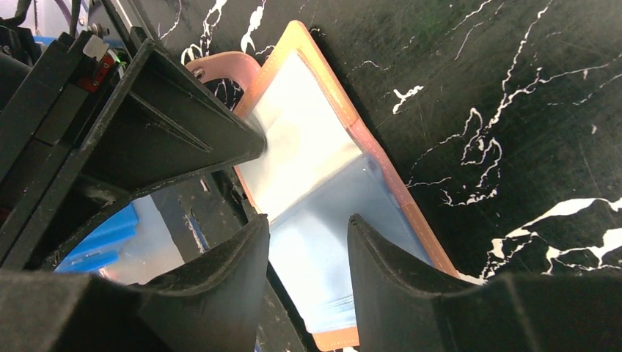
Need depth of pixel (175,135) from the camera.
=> 0.149 m.
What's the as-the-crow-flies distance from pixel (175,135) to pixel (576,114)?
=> 0.155 m.
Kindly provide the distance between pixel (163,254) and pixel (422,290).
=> 0.369 m.
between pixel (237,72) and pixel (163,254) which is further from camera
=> Pixel (163,254).
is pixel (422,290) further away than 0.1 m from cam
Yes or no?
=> No.
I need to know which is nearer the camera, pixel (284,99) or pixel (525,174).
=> Pixel (525,174).
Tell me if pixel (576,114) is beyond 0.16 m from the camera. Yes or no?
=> No.
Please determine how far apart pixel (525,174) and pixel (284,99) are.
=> 0.113 m.
